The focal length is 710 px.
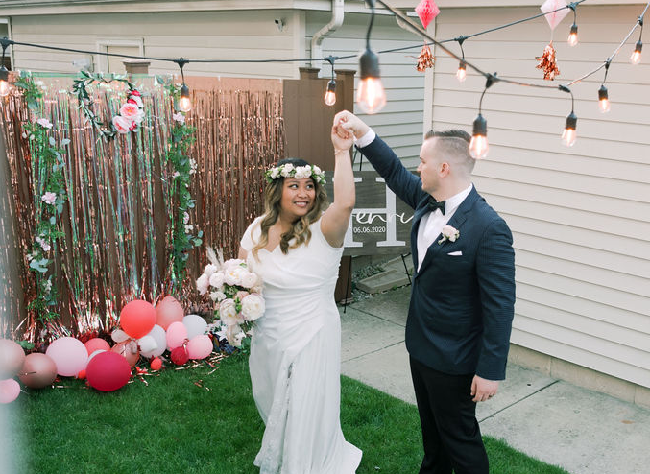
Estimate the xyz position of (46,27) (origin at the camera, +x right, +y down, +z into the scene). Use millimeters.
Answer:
(-4784, -3609, 12240)

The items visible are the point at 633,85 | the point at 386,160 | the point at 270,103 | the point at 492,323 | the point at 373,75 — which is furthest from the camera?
the point at 270,103

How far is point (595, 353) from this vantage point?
222 inches

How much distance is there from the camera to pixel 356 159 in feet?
27.5

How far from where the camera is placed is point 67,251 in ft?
19.3

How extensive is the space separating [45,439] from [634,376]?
4300 mm

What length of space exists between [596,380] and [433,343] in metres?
2.80

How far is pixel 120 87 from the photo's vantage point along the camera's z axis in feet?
19.7

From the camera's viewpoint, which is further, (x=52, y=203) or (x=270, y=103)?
(x=270, y=103)

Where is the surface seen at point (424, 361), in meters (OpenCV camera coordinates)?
(0.51, 0.63, 3.58)

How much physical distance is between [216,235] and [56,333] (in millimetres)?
1728

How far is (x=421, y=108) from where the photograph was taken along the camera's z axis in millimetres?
9889

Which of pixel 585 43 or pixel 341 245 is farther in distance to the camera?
pixel 585 43

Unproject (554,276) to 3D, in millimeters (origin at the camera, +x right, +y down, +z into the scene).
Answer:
(1909, 331, 5832)

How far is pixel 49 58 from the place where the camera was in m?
12.6

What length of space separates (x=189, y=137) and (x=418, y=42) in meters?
3.51

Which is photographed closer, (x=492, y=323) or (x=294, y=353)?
(x=492, y=323)

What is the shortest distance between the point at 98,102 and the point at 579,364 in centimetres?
451

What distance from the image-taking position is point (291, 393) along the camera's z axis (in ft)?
13.3

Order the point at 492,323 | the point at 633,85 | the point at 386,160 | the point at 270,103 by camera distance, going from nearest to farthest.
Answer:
the point at 492,323
the point at 386,160
the point at 633,85
the point at 270,103

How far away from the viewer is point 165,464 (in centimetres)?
445

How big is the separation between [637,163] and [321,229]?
265 centimetres

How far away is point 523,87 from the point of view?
5.77 metres
